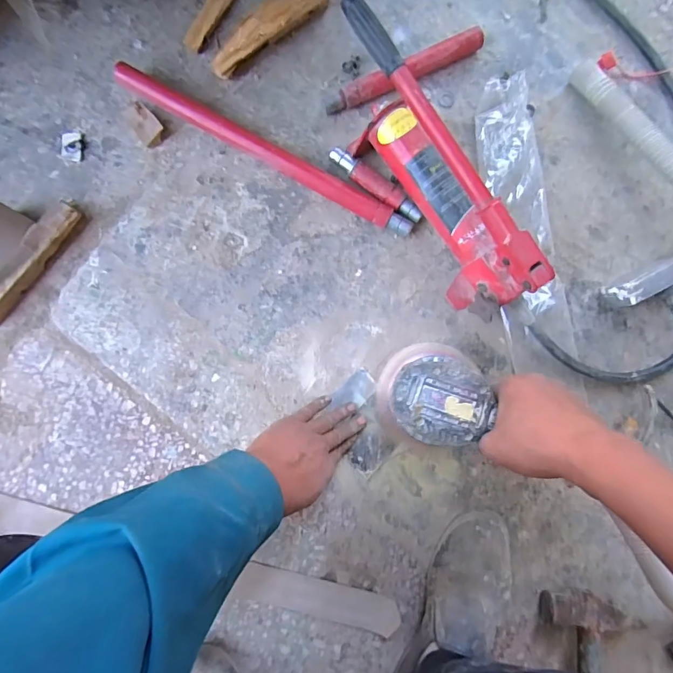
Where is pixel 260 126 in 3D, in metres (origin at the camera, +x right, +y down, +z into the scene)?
(-0.108, -0.298, 0.607)

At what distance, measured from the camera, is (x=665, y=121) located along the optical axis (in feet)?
2.05

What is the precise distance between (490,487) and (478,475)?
0.02 metres

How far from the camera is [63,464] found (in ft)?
1.87

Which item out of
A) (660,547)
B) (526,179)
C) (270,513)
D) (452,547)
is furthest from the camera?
(526,179)

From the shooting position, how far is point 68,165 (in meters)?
0.59

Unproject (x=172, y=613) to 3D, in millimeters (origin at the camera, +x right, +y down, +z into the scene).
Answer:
(-97, 164, 253)

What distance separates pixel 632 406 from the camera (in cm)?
60.3

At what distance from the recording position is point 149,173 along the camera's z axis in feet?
1.97

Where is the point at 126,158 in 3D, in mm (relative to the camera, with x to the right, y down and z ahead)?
(-296, -252, 603)

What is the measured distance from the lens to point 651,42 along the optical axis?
63.8cm

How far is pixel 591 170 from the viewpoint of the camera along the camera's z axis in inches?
24.51

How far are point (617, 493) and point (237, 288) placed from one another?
0.48 meters

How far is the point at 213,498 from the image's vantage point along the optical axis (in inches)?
13.05

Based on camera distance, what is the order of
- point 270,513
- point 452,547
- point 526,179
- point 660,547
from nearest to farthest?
1. point 660,547
2. point 270,513
3. point 452,547
4. point 526,179

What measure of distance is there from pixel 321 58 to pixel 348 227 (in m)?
0.25

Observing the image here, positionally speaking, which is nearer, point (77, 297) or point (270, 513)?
point (270, 513)

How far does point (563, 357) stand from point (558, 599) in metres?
0.32

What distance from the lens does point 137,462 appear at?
1.883 feet

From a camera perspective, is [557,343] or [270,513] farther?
[557,343]

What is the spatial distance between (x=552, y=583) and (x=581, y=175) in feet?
1.89

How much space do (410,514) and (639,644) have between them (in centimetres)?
37.6

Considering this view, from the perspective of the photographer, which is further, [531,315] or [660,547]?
[531,315]
